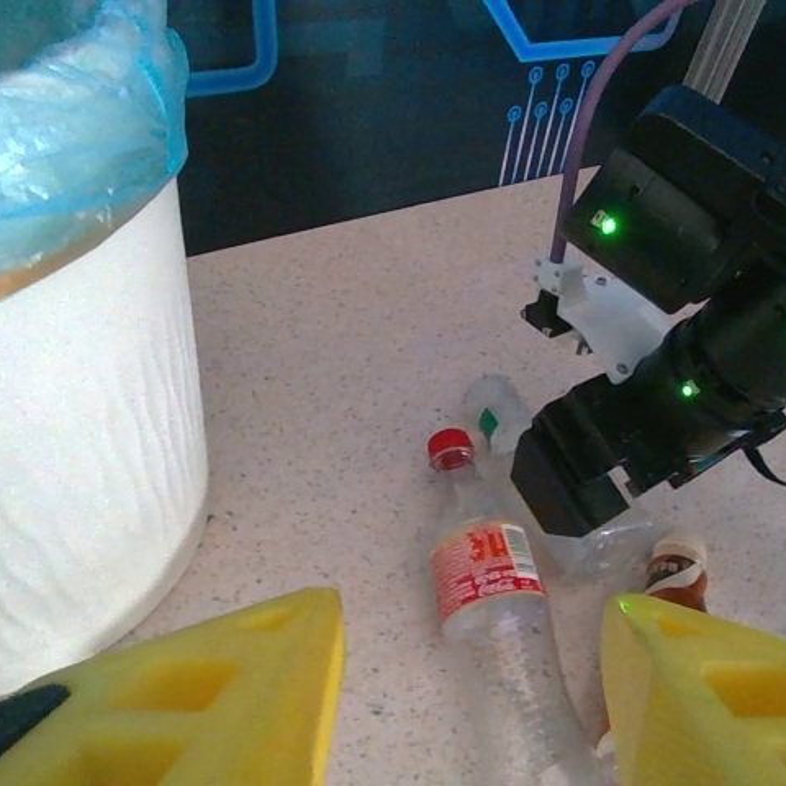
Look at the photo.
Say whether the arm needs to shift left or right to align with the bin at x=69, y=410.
left

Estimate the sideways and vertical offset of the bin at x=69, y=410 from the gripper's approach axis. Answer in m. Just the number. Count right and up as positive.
-0.14, -0.03

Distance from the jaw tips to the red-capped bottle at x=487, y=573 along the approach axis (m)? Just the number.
0.20

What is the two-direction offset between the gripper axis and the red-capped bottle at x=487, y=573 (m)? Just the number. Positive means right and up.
0.01, -0.17

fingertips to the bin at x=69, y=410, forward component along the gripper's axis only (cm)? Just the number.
12

